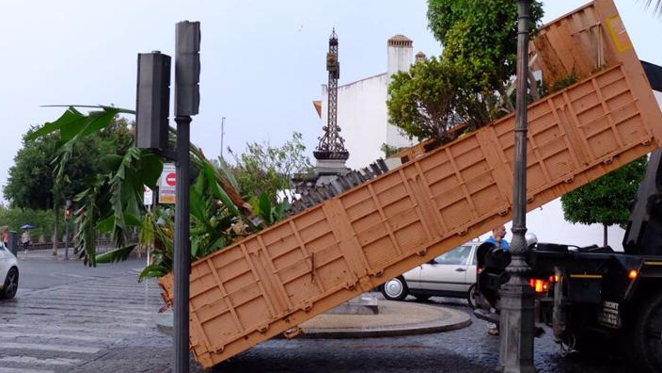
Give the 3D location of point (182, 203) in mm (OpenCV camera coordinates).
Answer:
(-1243, 146, 7613)

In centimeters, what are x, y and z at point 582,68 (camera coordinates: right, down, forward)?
(294, -139, 1085)

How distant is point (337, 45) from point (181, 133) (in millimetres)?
17937

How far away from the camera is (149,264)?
12024 mm

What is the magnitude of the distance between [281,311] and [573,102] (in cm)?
401

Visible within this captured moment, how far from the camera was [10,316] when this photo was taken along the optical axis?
15968mm

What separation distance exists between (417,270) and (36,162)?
3197cm

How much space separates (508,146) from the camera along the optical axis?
405 inches

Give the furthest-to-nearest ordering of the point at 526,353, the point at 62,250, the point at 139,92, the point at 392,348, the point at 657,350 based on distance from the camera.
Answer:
1. the point at 62,250
2. the point at 392,348
3. the point at 657,350
4. the point at 526,353
5. the point at 139,92

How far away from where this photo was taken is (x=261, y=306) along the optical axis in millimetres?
9895

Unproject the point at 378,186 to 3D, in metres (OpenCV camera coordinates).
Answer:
(0.52, -0.01, 10.10)

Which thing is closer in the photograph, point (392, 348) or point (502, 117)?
point (502, 117)

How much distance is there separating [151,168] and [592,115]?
511 cm

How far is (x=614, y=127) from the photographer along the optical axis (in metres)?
10.4

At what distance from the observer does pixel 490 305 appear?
12.0 meters

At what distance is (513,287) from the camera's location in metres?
9.07

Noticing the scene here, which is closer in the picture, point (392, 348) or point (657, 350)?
point (657, 350)

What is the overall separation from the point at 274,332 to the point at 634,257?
165 inches

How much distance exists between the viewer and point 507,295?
9.09 meters

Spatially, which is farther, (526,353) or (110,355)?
(110,355)

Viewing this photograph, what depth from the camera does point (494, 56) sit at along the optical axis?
19516mm

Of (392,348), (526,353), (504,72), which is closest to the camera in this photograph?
(526,353)

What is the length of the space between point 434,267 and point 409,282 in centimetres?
75
